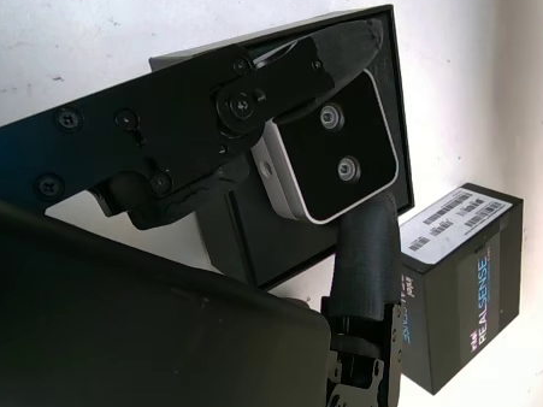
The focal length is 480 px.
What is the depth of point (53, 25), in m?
0.142
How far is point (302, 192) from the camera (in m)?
0.118
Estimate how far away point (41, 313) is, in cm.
5.3
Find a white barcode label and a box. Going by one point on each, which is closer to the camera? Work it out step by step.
White barcode label: at (464, 211), depth ≈ 25.2 cm
Box: at (461, 247), depth ≈ 22.7 cm
Compare the depths: 22.7 < 25.2
Closer: box
